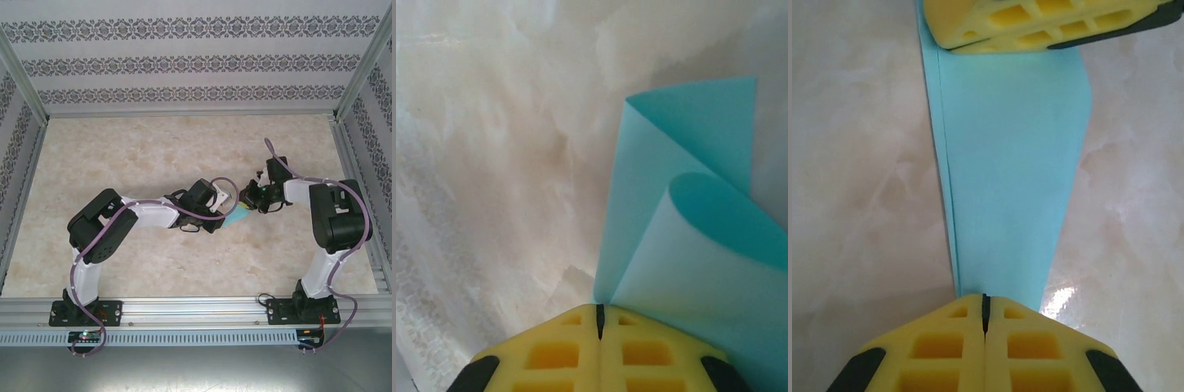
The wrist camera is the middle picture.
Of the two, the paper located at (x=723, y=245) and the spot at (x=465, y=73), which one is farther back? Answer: the spot at (x=465, y=73)
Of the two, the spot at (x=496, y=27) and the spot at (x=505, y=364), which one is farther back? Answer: the spot at (x=496, y=27)
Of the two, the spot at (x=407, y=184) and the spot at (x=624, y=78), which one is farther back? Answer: the spot at (x=407, y=184)
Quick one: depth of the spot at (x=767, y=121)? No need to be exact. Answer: approximately 47 millimeters
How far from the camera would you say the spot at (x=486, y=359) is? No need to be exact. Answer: approximately 63 millimeters
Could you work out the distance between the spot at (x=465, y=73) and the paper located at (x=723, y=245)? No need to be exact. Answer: approximately 90 millimeters
